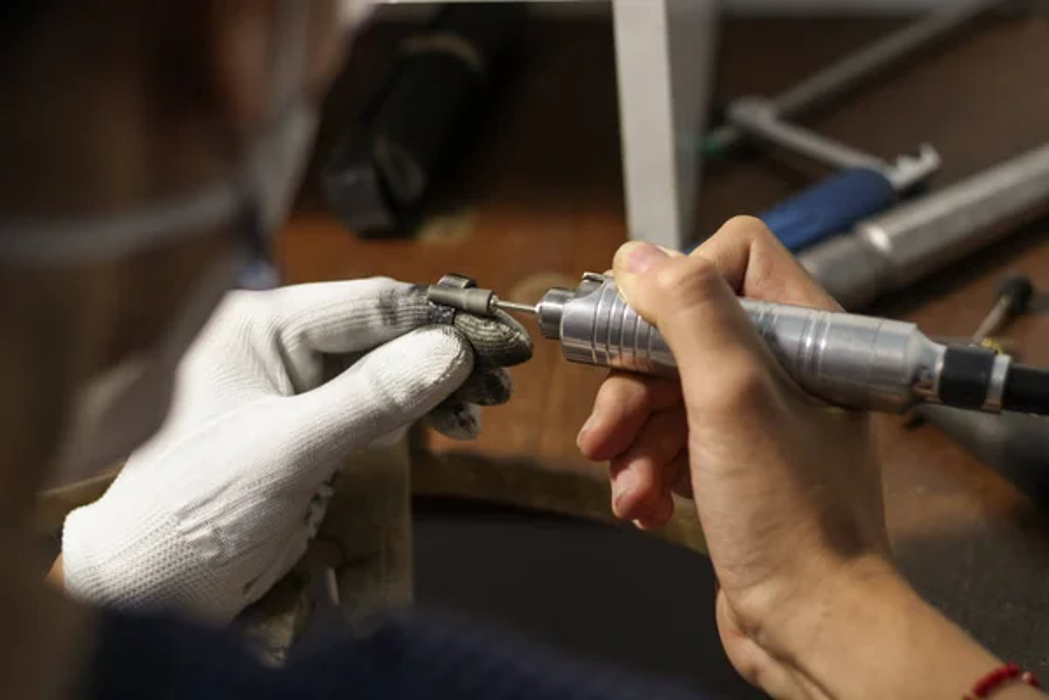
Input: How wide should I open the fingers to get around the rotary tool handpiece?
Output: About 0.8 in
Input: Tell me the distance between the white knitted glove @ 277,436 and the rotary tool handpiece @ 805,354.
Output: About 6.4 in
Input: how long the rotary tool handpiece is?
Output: About 5.5 in
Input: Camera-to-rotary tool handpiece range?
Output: About 18.2 in
